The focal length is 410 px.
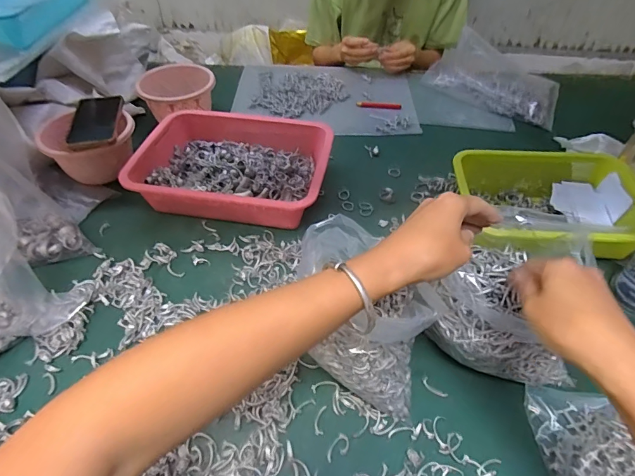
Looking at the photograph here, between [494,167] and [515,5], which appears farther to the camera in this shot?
[515,5]

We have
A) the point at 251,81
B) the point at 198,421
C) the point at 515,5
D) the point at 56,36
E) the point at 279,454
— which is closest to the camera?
the point at 198,421

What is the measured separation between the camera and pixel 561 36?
65.91 inches

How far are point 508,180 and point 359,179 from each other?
0.246m

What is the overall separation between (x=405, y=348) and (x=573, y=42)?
185.0cm

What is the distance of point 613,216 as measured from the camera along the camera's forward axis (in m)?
0.618

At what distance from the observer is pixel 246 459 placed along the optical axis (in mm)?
408

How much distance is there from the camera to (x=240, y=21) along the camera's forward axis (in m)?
1.722

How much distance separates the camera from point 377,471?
1.316 ft

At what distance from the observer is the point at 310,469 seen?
1.317 ft

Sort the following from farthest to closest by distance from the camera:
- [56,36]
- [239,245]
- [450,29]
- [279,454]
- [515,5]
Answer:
[515,5]
[450,29]
[56,36]
[239,245]
[279,454]

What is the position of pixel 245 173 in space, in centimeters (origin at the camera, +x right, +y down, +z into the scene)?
(-11.5, -10.4, 64.9)

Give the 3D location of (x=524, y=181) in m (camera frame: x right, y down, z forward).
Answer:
(0.349, -0.095, 0.685)

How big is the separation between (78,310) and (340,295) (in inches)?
15.83

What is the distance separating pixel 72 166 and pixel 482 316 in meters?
0.653

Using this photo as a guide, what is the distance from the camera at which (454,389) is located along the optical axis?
45.7 cm

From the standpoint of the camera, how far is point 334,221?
44.9 centimetres

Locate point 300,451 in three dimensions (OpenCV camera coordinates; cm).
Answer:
(-1.7, 21.8, 41.4)

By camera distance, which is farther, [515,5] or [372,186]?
[515,5]

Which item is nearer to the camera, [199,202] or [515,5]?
[199,202]

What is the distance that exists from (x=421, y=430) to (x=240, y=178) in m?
0.431

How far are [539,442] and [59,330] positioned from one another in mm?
560

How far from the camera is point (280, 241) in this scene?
61.3 cm
